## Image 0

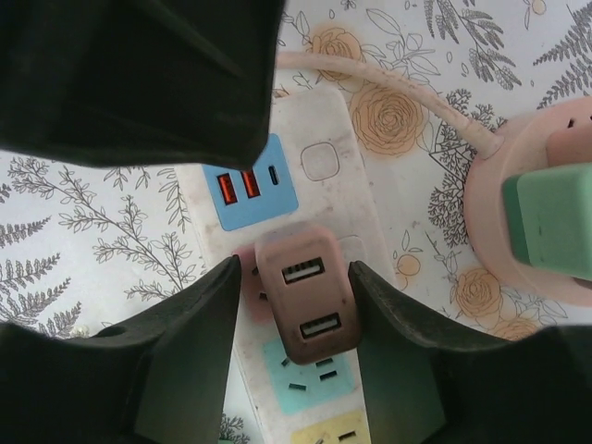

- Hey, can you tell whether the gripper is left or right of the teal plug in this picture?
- Left.
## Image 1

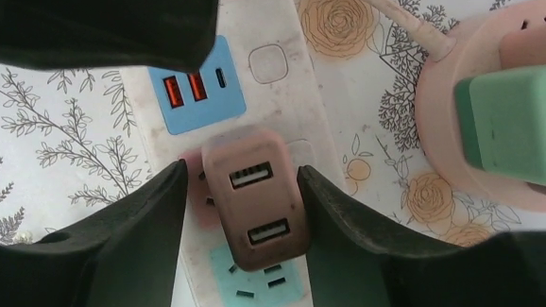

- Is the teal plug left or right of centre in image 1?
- Right.
